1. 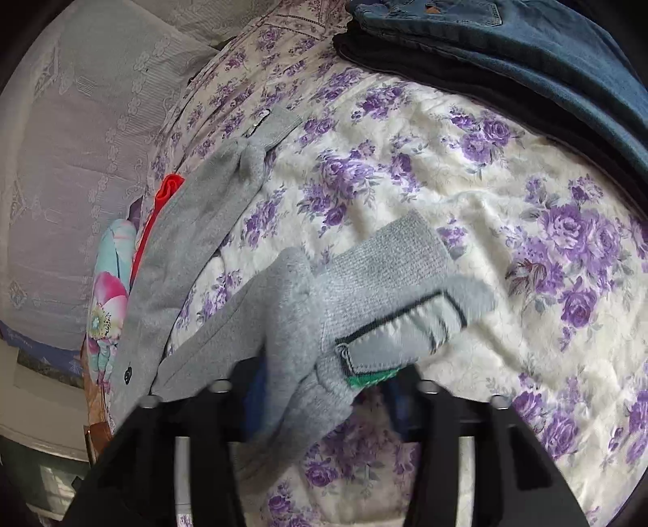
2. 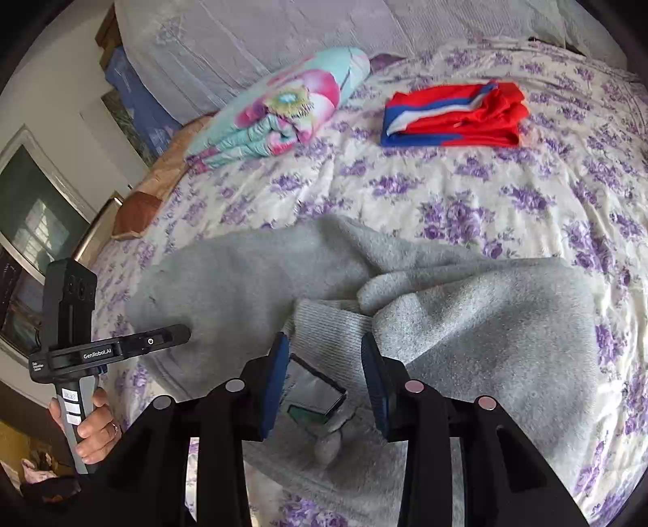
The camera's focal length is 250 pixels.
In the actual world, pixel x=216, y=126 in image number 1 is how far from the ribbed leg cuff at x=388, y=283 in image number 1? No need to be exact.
0.48 m.

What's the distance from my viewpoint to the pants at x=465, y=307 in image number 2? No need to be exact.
0.12 m.

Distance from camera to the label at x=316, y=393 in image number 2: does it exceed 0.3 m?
No.

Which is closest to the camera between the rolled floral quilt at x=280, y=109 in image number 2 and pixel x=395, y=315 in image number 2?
Pixel x=395, y=315 in image number 2.

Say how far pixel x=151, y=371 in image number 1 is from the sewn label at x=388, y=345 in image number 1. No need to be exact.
0.34 m.

